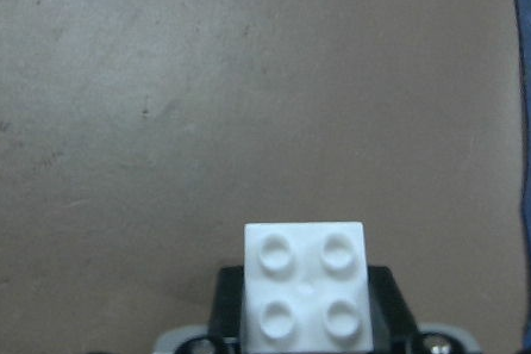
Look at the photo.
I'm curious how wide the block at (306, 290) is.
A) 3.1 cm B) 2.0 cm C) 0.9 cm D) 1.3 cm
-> A)
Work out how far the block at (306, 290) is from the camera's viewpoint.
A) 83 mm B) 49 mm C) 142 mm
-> C)
